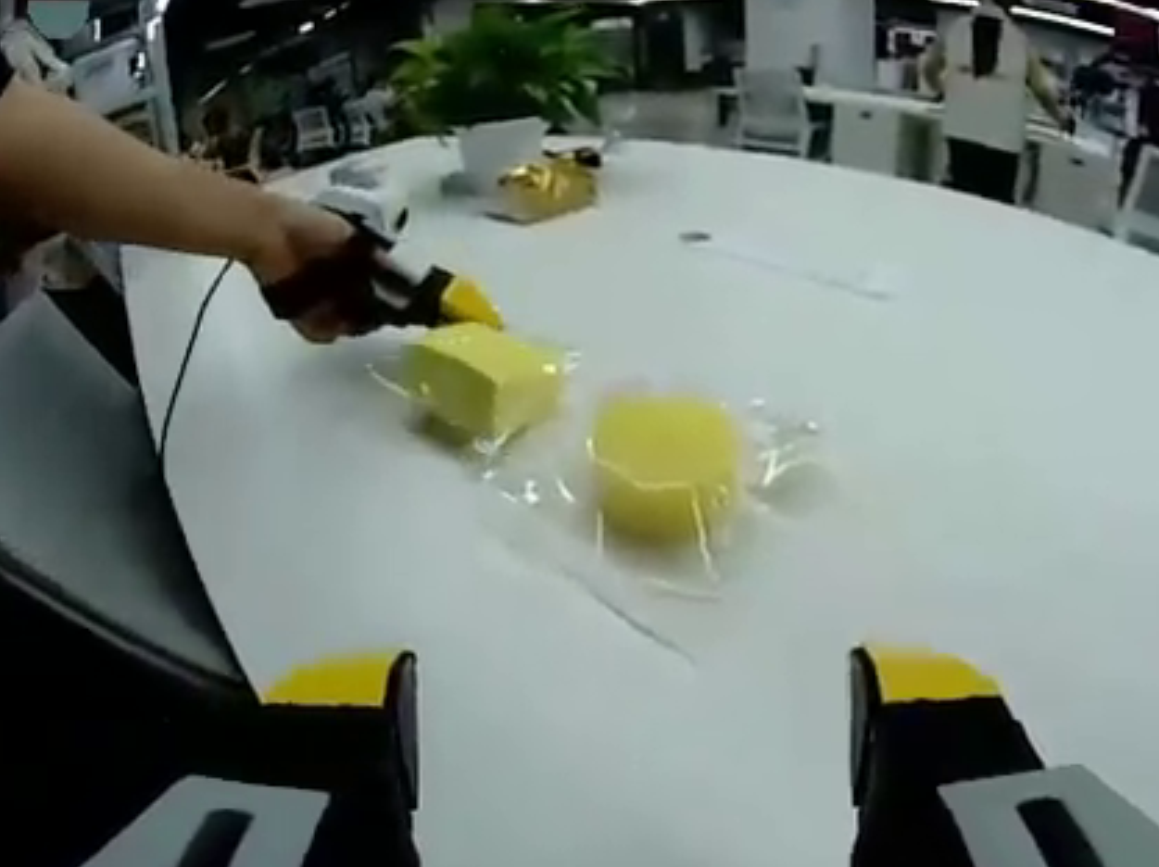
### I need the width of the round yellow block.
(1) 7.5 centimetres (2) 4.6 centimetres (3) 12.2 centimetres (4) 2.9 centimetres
1

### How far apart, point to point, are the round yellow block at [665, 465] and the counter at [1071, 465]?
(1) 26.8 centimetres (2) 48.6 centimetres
1

